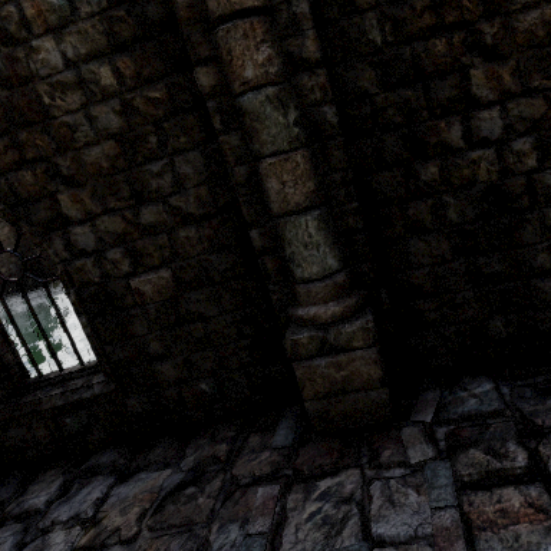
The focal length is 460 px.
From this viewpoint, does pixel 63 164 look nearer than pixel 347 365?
No

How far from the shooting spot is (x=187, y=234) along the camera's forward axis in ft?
18.9

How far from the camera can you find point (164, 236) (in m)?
5.81

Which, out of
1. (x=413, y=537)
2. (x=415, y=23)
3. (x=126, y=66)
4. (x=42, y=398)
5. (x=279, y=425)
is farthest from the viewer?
(x=42, y=398)

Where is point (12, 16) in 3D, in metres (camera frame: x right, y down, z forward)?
(-2.85, -2.85, 5.10)

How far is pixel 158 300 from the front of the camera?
6147mm

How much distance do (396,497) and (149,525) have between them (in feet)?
8.96

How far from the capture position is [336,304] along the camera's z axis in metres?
5.06

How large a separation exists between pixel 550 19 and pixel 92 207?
5.51 metres

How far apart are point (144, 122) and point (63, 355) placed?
2310 cm

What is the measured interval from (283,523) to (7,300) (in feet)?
111

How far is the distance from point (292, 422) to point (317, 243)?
2471 mm

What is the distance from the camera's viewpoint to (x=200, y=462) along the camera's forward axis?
20.0 feet

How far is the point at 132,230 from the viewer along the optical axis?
5.85 meters

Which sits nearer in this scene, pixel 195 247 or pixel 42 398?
pixel 195 247

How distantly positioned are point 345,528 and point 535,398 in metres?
2.51

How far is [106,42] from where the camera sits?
5.04m

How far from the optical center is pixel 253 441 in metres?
6.07

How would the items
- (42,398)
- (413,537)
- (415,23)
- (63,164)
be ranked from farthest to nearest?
(42,398)
(63,164)
(415,23)
(413,537)

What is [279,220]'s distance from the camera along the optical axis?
16.4 feet

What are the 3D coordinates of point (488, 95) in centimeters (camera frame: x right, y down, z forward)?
(227, -191, 451)

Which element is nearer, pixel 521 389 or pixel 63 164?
pixel 521 389

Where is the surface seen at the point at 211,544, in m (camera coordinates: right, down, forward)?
(-0.59, 2.60, 4.85)
